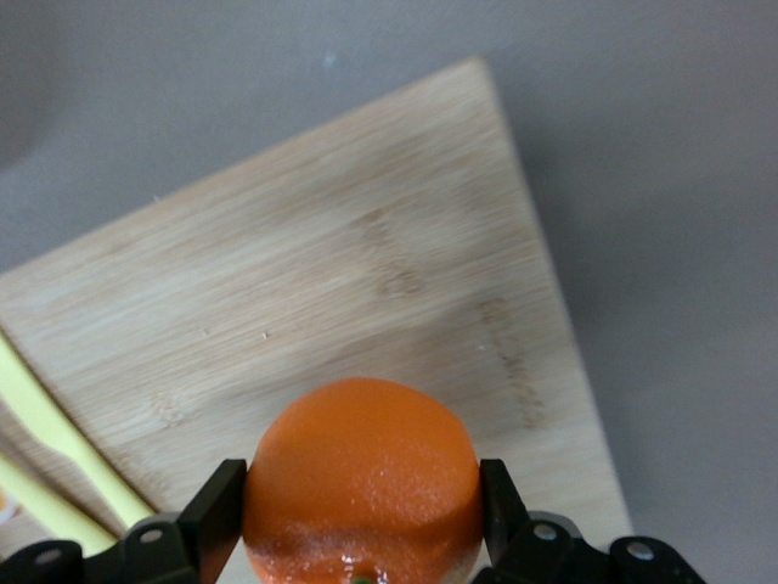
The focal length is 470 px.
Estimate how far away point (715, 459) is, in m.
0.230
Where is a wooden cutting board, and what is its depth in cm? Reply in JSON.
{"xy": [373, 248], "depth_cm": 18.1}
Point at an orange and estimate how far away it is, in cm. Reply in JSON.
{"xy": [362, 493], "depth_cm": 12.4}
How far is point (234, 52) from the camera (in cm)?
16.8
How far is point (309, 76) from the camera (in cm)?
17.0
